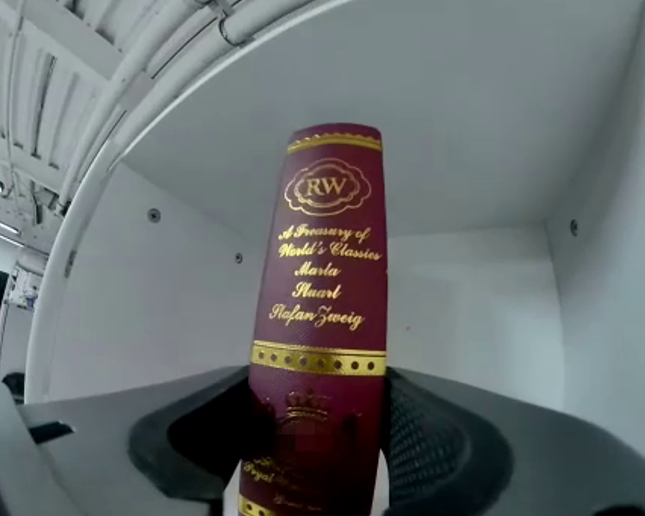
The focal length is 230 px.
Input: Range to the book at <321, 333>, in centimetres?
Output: Roughly 7.7 centimetres
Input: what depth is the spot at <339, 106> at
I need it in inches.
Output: Roughly 4.8 inches
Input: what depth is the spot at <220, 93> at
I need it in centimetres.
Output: Roughly 11.7 centimetres
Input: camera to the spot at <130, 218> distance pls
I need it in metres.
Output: Roughly 0.182 metres
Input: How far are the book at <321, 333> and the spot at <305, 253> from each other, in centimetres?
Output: Roughly 3.0 centimetres
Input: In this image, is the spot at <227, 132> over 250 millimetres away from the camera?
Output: Nope
